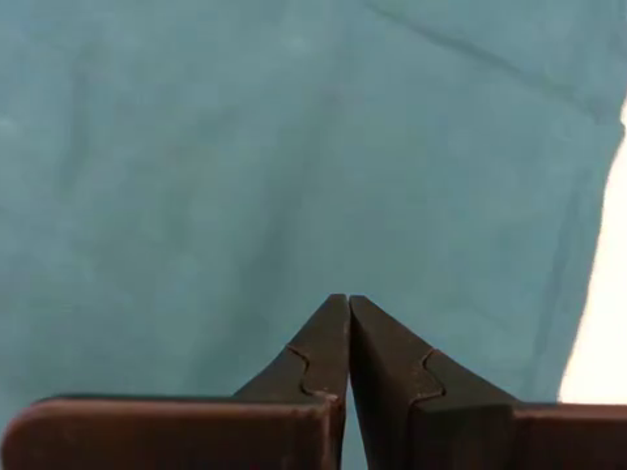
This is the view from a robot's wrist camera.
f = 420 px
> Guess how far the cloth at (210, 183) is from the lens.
approx. 13.0 centimeters
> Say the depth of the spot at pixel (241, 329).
approx. 12.7 centimeters
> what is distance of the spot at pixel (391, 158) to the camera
approx. 14.3 centimeters
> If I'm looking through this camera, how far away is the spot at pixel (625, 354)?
approx. 15.2 centimeters
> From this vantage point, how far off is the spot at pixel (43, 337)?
approx. 11.6 centimeters
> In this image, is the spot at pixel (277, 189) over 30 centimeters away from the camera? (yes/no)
no
